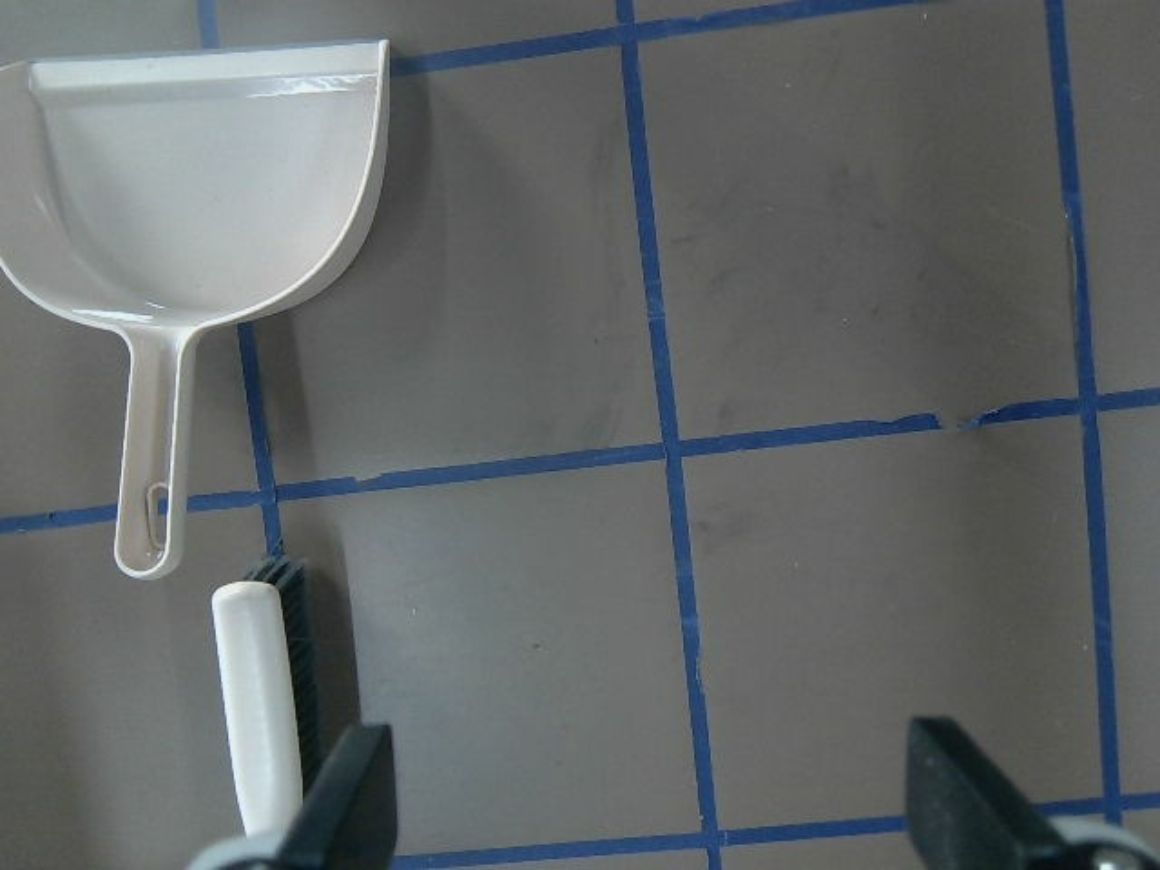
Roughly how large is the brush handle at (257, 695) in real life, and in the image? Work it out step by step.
Physical size ≈ 14.0 cm
Endpoints: (244, 583), (274, 829)
Size in the image = √((274 − 244)² + (829 − 583)²) = 248 px
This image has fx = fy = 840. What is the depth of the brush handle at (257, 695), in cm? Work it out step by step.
Depth = focal length × physical size ÷ size in the image = 840 × 14.0 ÷ 248 = 47.4 cm
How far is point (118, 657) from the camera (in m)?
0.52
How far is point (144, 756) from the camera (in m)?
0.52
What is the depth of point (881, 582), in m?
0.49
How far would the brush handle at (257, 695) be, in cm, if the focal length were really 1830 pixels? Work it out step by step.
Depth = focal length × physical size ÷ size in the image = 1830 × 14.0 ÷ 248 = 103.3 cm
